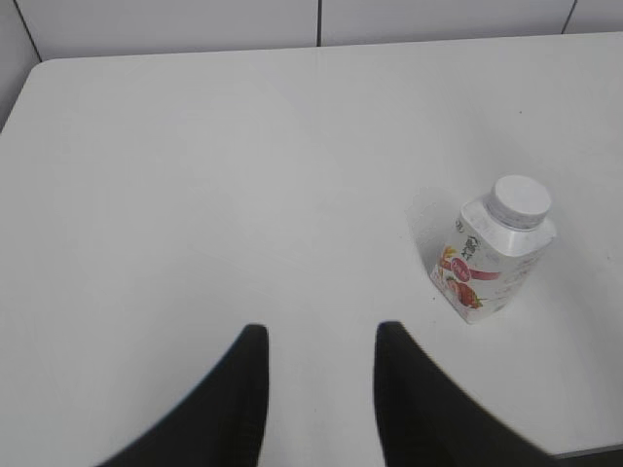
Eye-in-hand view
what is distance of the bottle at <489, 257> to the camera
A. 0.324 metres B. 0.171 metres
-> A
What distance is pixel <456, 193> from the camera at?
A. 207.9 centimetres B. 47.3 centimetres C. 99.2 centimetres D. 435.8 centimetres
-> B
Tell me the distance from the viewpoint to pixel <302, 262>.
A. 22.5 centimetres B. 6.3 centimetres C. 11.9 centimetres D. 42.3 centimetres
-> D
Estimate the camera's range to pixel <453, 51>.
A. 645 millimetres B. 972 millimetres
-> A
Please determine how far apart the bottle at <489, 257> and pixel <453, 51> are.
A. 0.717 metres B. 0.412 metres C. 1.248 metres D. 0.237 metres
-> B
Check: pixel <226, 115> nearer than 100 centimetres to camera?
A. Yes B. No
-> A
